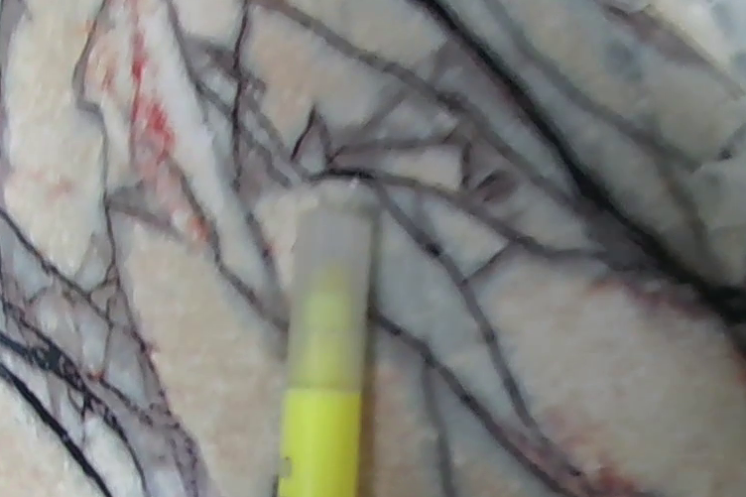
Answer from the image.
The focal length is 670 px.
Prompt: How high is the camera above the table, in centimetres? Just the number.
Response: 13.9

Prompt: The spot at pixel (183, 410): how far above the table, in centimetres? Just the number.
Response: 0.0

